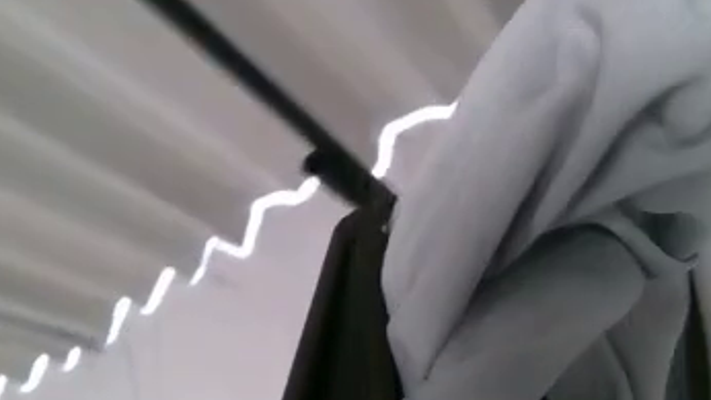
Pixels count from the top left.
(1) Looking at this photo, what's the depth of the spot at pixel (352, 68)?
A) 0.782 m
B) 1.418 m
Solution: B
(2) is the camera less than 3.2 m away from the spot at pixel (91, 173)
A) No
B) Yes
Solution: B
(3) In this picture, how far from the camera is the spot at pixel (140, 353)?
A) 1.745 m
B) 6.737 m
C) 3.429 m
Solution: A
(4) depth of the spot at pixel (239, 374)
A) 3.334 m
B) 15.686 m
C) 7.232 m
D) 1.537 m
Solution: D
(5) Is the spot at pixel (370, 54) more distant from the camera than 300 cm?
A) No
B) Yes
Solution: A
